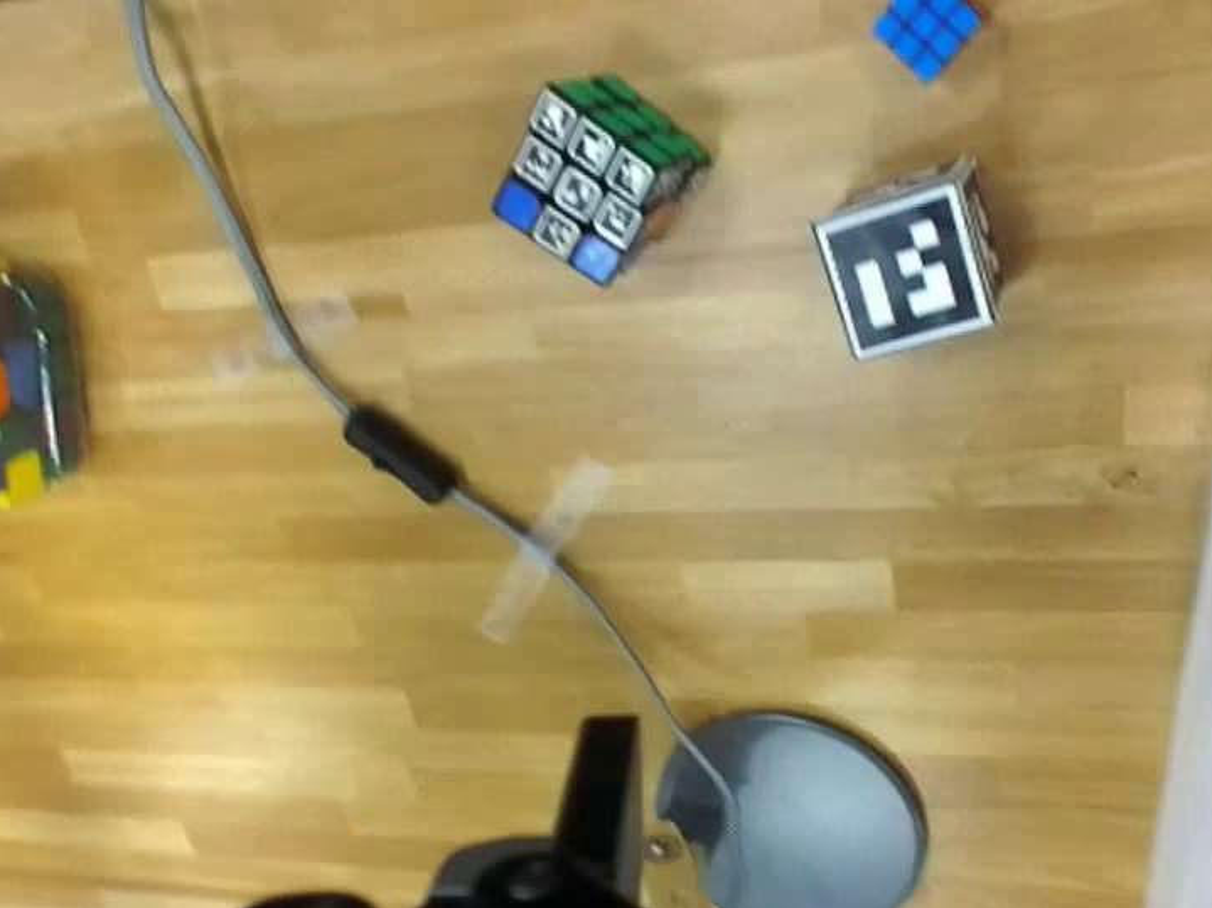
**Question:** If the black-and-white tagged cube at pixel (906, 238) and the green-faced cube at pixel (606, 174) swapped places, which one would move leftward in the picture, the black-and-white tagged cube at pixel (906, 238) or the green-faced cube at pixel (606, 174)?
**Answer:** The black-and-white tagged cube

**Question:** Which direction, right or left, would the black-and-white tagged cube at pixel (906, 238) need to go to end up on the other side of the green-faced cube at pixel (606, 174) as seen by the camera?
**Answer:** Left

